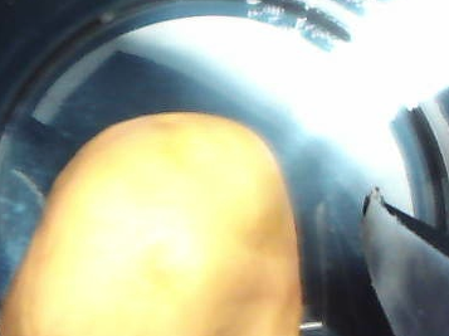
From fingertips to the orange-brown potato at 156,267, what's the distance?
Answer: about 4.2 cm
